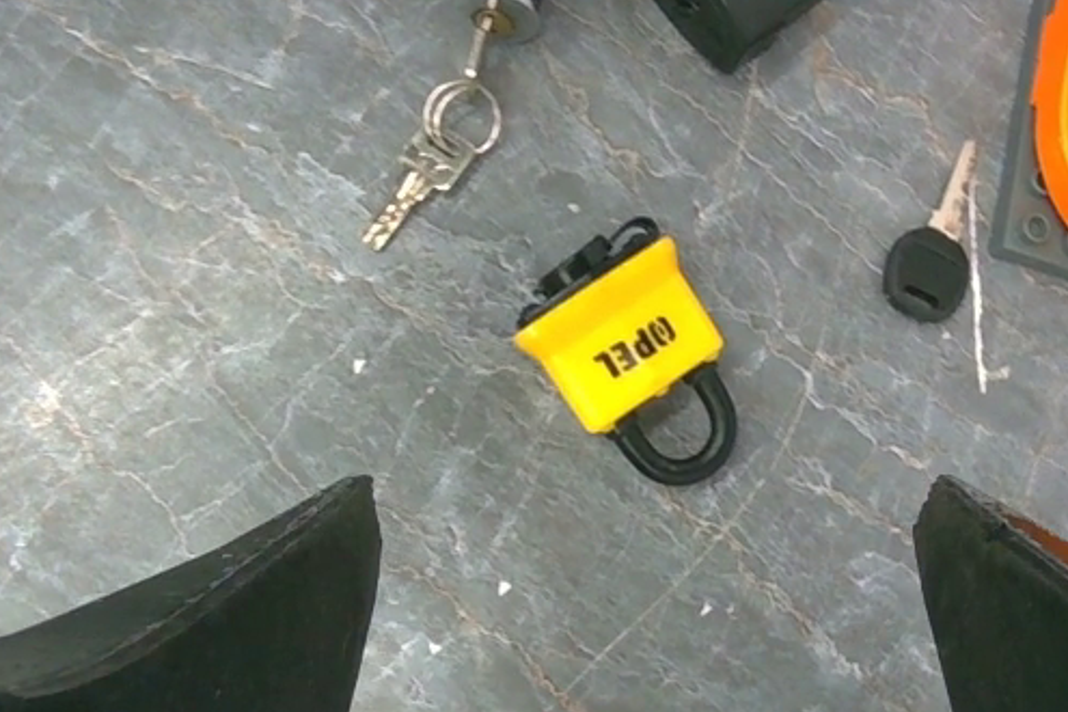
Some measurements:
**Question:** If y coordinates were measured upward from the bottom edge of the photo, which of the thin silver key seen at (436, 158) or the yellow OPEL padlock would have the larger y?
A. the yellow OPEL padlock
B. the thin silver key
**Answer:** B

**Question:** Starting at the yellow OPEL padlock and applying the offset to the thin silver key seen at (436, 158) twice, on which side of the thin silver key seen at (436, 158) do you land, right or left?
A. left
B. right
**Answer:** A

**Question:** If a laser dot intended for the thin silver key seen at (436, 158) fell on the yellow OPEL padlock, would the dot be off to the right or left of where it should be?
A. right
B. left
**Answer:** A

